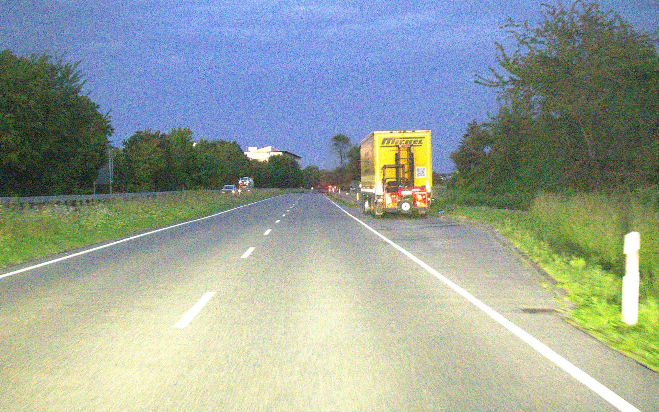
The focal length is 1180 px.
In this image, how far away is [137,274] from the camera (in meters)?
19.7

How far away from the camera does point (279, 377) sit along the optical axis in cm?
947

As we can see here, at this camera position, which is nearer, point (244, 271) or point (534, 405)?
point (534, 405)

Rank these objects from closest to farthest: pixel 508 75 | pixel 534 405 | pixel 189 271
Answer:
pixel 534 405
pixel 189 271
pixel 508 75

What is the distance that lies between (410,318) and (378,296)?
281 centimetres

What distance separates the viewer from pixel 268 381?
935 centimetres

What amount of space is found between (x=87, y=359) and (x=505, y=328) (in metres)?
4.64

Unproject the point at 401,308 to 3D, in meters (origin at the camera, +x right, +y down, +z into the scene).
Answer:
(0.92, 1.32, 14.56)

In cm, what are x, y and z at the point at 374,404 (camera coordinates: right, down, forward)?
(33, 142, 830)

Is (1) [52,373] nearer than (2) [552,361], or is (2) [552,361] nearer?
(1) [52,373]

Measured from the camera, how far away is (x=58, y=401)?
8314 mm

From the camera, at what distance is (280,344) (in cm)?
1139

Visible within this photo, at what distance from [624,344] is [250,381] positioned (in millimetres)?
4137

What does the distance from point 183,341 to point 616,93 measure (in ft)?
150

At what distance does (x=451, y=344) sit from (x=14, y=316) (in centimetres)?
525

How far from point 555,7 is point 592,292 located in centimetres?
4431

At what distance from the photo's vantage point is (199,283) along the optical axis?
18.4m

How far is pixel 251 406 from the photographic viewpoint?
828 centimetres

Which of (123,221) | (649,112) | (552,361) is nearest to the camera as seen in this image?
(552,361)

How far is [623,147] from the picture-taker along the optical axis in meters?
53.3

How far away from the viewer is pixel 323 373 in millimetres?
9605

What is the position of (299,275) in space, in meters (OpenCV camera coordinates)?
(-0.48, 1.24, 19.94)

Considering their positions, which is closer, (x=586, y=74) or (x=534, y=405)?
(x=534, y=405)
